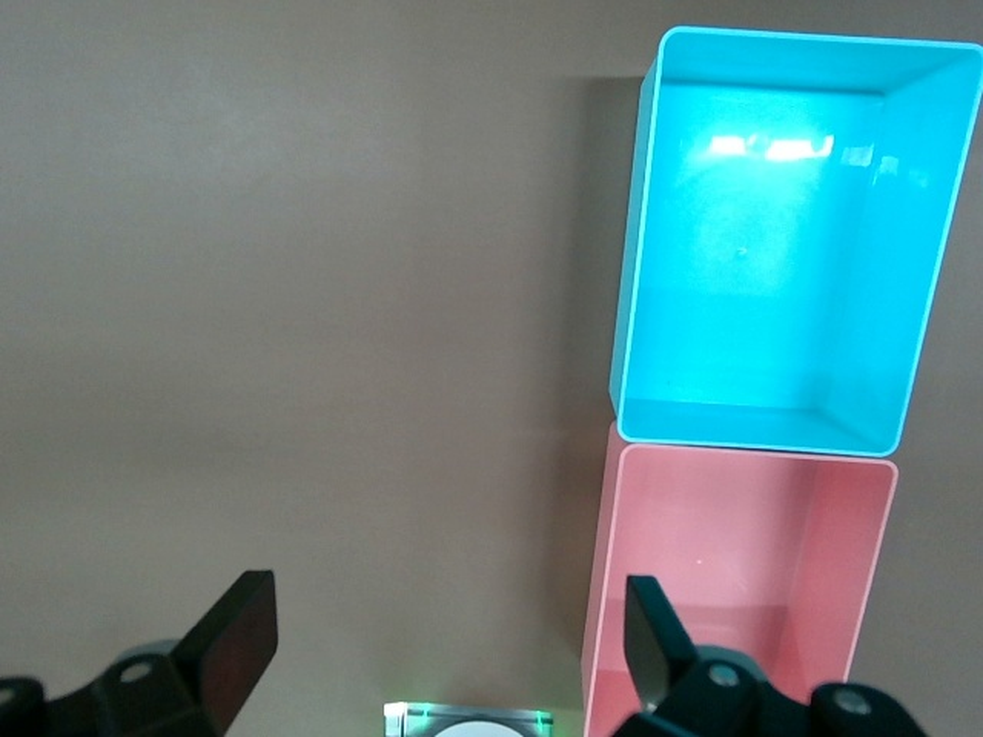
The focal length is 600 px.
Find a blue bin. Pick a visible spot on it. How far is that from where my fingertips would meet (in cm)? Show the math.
Where the fingertips would meet: at (456, 587), depth ≈ 16.4 cm
Blue bin: at (800, 160), depth ≈ 54.5 cm
Forward = object depth − fingertip depth = 54.5 − 16.4 = 38.1 cm
Right of the fingertips ≈ 29.3 cm
Down from the fingertips ≈ -25.4 cm
Total distance = √(forward² + right² + down²) = √(38.1² + 29.3² + (-25.4)²) = 54.4 cm
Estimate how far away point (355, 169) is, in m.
0.551
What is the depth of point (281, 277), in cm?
57.5
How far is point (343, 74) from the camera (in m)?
0.532
